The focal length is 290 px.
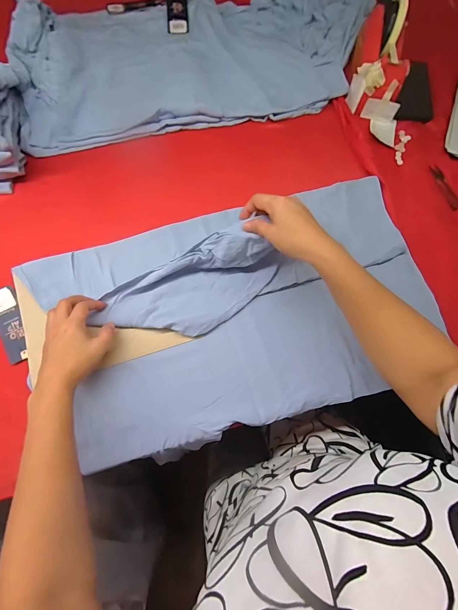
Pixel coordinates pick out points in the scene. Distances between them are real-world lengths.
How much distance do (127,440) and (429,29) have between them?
1192 millimetres

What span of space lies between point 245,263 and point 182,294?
0.11 meters

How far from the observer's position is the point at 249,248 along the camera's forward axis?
16.70 inches

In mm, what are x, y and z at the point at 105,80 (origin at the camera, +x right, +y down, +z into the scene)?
(-243, -439, 577)

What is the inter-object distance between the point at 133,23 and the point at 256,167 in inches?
16.63

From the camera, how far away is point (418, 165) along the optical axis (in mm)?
567

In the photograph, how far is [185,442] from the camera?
1.314 feet

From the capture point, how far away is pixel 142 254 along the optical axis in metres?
0.48

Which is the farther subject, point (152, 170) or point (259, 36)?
point (259, 36)

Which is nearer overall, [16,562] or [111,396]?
[16,562]

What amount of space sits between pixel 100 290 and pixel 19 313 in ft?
0.42

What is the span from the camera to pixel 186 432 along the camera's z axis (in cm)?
40.4

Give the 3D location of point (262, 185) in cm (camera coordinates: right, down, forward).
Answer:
(6.5, -23.7, 57.2)

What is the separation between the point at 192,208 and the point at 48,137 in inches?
11.30

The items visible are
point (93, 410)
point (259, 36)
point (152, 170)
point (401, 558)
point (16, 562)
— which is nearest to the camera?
point (401, 558)

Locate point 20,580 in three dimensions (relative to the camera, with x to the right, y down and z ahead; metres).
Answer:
(-0.178, 0.235, 0.237)

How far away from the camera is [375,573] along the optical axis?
17.5 cm

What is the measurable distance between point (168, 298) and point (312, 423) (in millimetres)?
351

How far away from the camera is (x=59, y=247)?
515 millimetres

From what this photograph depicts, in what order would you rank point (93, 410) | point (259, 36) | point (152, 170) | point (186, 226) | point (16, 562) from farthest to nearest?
point (259, 36) → point (152, 170) → point (186, 226) → point (93, 410) → point (16, 562)

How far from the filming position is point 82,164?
54.4 cm

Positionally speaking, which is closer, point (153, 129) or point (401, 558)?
point (401, 558)

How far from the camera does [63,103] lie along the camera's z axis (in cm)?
54.4
